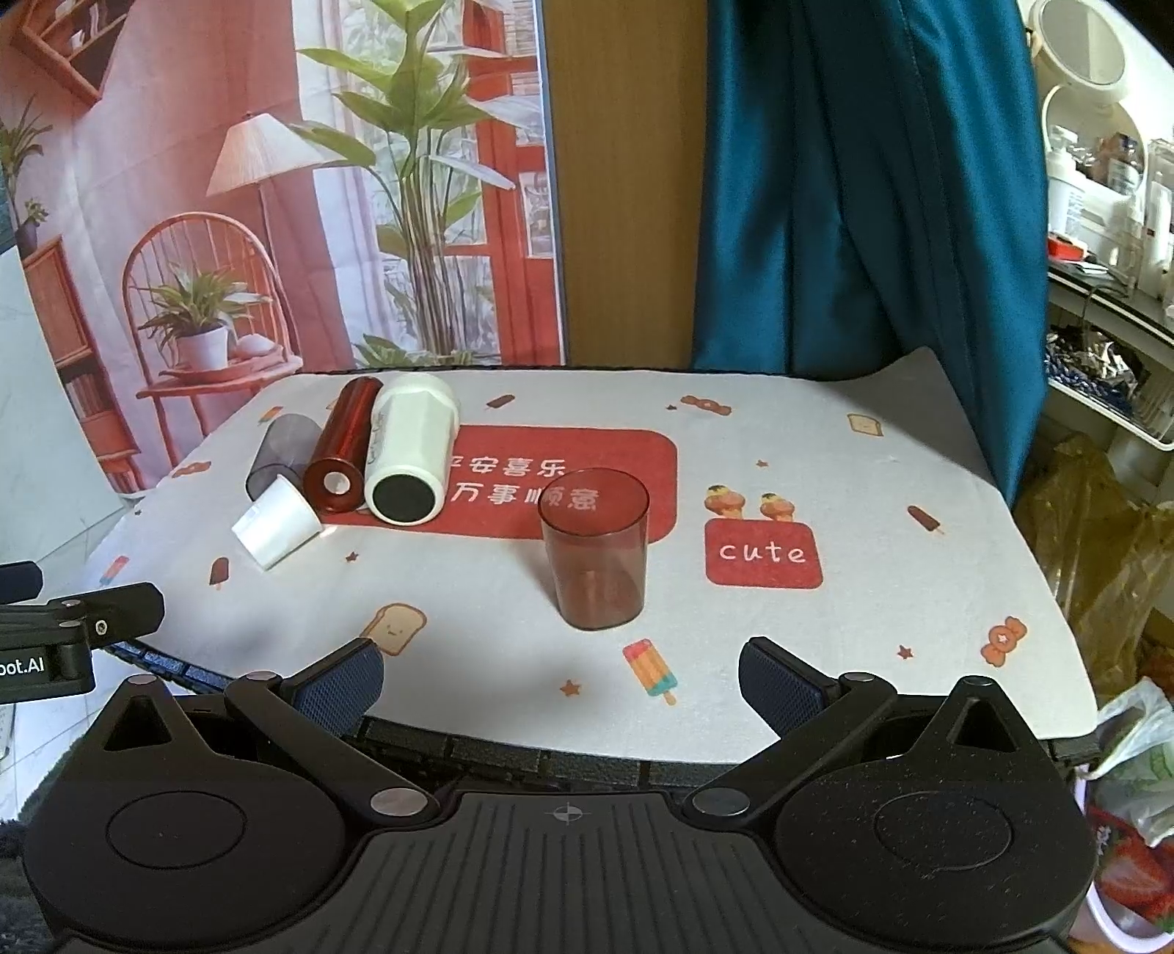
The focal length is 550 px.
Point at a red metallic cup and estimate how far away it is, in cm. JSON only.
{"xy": [344, 456], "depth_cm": 47.3}
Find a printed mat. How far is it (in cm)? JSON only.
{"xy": [843, 630], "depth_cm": 34.7}
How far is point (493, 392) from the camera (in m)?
0.662
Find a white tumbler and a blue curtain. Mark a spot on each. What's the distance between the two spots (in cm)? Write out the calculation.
White tumbler: pixel (410, 458), depth ~ 43.4 cm
Blue curtain: pixel (866, 183), depth ~ 39.5 cm
Difference across the image ~ 49.6 cm
Depth difference = 43.4 - 39.5 = 3.9 cm
Distance = sqrt(difference across the image**2 + depth difference**2) = sqrt(49.6**2 + 3.9**2) = 49.8 cm
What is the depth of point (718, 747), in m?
0.294
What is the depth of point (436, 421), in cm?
48.0
